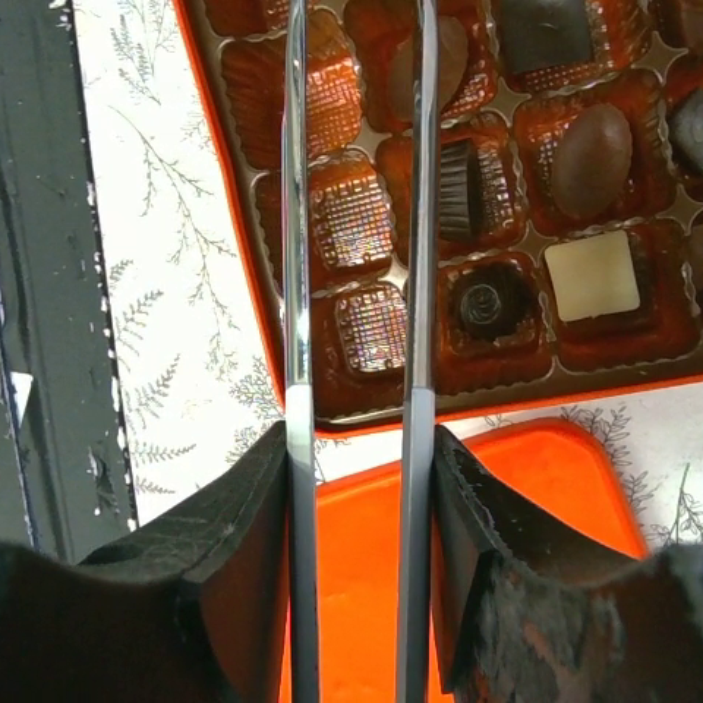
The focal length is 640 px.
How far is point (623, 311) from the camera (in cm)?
21.6
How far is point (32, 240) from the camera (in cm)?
29.3
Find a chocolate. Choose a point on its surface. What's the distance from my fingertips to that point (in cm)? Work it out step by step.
Where the fingertips would meet: at (361, 437), depth ≈ 14.9 cm
Chocolate: at (593, 153), depth ≈ 20.6 cm
Ahead = object depth - fingertip depth = 20.6 - 14.9 = 5.7 cm
Right of the fingertips ≈ 7.6 cm
Down from the fingertips ≈ -8.5 cm
Distance = √(ahead² + right² + down²) = √(5.7² + 7.6² + (-8.5)²) = 12.7 cm
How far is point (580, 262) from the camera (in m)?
0.216
